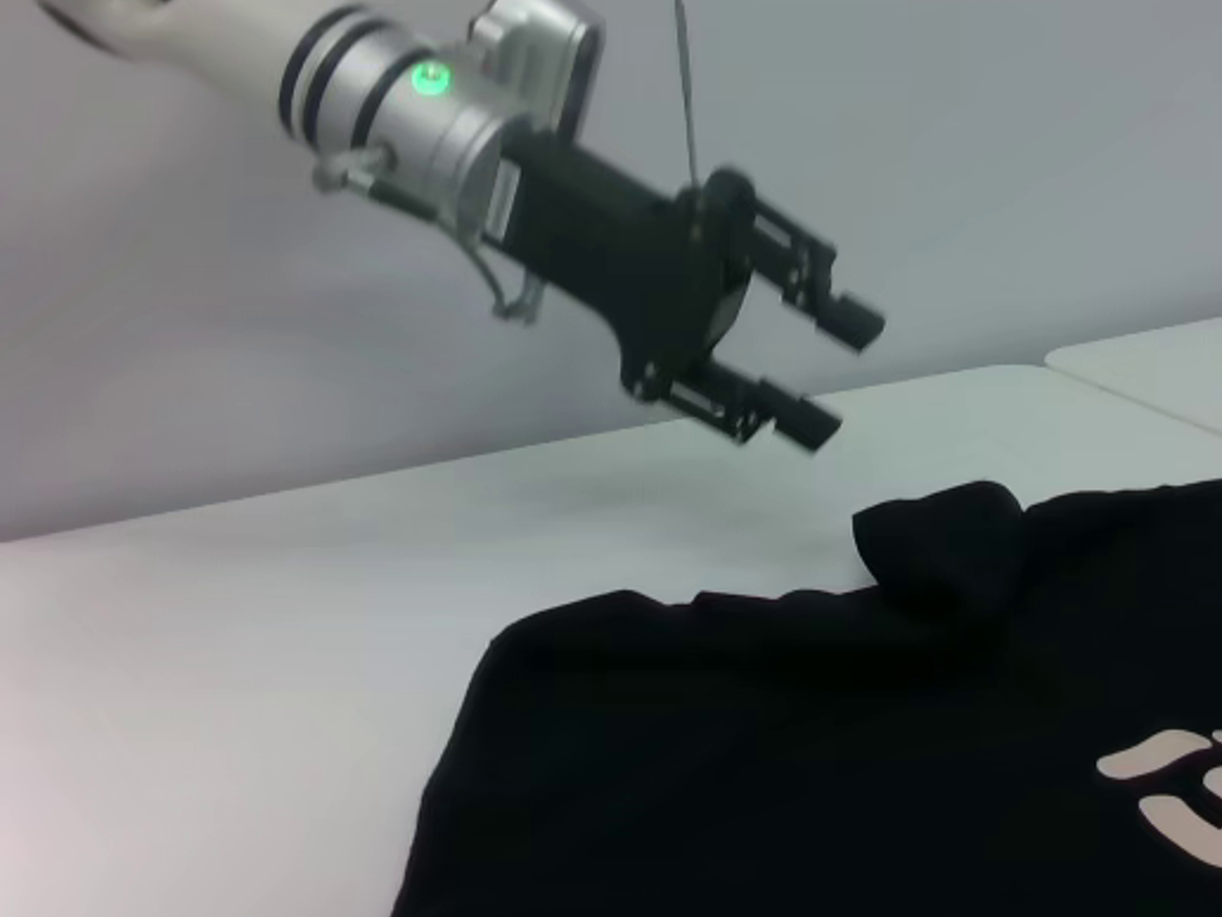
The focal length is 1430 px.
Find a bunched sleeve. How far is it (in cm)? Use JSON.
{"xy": [948, 534], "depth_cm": 56.0}
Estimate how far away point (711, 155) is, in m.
0.801
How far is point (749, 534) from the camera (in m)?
0.635
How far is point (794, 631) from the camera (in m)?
0.508
